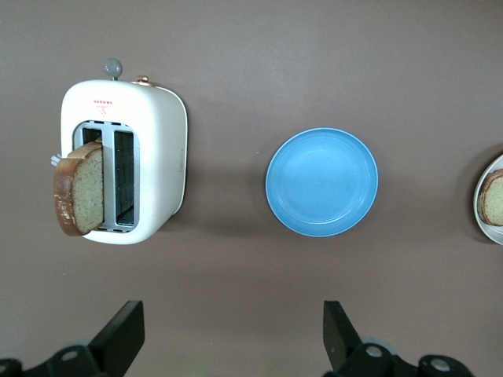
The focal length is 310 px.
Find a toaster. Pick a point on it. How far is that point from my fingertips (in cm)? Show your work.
Where the fingertips would meet: pixel (235, 307), depth ≈ 16.4 cm
Toaster: pixel (150, 157), depth ≈ 39.7 cm
Ahead = object depth − fingertip depth = 39.7 − 16.4 = 23.3 cm
Right of the fingertips ≈ -12.5 cm
Down from the fingertips ≈ -10.7 cm
Distance = √(ahead² + right² + down²) = √(23.3² + (-12.5)² + (-10.7)²) = 28.5 cm
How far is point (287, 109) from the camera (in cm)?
53.2
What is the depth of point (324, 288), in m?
0.615
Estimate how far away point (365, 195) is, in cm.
55.1
